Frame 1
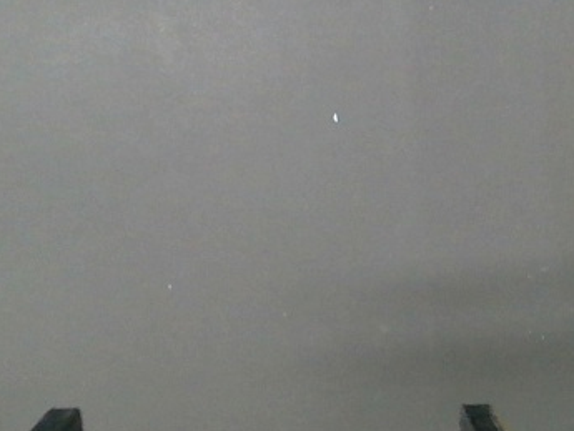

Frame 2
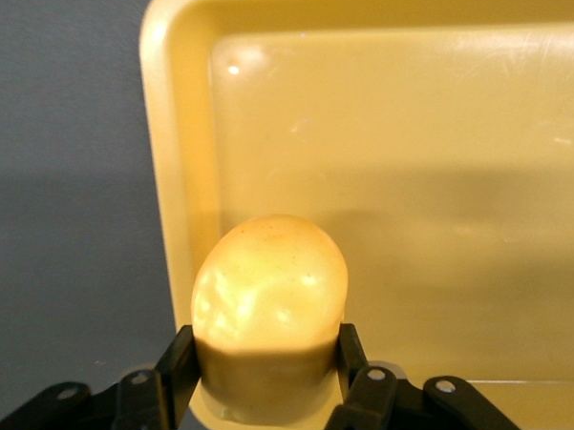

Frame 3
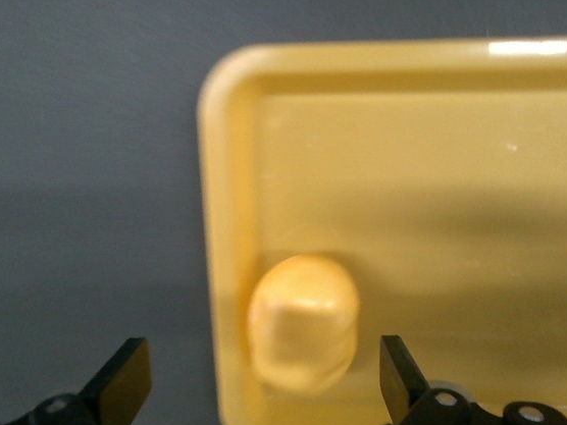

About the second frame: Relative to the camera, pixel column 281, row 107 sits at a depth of 203mm.
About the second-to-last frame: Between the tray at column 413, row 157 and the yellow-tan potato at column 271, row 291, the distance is 121mm.
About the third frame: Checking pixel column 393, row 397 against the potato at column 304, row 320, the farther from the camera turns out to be the potato at column 304, row 320.
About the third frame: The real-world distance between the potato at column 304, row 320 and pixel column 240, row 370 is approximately 81mm.
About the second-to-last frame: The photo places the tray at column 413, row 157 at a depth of 206mm.
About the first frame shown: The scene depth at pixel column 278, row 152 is 585mm.
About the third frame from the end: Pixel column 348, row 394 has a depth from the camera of 615mm.
